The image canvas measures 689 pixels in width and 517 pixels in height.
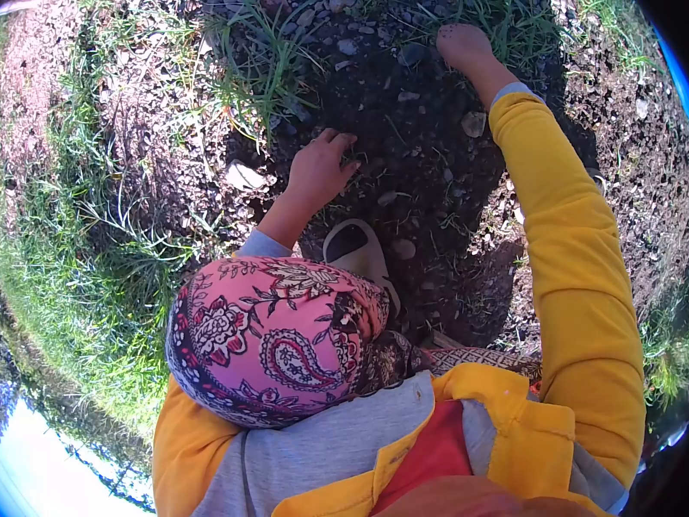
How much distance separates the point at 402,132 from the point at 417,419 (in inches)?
15.51

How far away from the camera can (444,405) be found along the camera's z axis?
17.0 cm

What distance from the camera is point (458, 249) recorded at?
507 millimetres

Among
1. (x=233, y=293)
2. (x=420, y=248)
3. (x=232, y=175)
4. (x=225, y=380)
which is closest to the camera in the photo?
(x=225, y=380)

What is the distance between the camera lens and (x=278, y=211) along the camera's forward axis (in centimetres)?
33.2

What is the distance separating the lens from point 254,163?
1.487 feet

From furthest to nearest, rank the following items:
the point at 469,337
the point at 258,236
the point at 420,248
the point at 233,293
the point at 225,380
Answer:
1. the point at 469,337
2. the point at 420,248
3. the point at 258,236
4. the point at 233,293
5. the point at 225,380

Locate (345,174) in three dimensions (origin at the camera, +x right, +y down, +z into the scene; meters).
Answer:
(0.002, -0.120, 0.367)

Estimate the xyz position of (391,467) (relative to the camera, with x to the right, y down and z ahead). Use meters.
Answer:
(0.030, 0.121, 0.117)

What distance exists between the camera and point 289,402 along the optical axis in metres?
0.15

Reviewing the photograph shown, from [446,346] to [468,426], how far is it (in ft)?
1.54

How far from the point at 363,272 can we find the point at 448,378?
11.99 inches

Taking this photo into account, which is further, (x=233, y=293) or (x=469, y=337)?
(x=469, y=337)

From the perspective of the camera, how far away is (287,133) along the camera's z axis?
0.42 meters

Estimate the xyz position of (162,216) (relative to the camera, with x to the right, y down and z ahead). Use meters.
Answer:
(-0.441, -0.104, 0.531)

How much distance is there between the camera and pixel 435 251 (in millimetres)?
515

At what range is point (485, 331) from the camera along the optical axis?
0.62 meters

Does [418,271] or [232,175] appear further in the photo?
[418,271]

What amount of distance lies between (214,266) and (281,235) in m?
0.17

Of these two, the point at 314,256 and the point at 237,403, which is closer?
the point at 237,403

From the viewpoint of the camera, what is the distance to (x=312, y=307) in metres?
0.17

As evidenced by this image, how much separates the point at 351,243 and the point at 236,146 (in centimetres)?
28.2

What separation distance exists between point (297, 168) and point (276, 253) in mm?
122
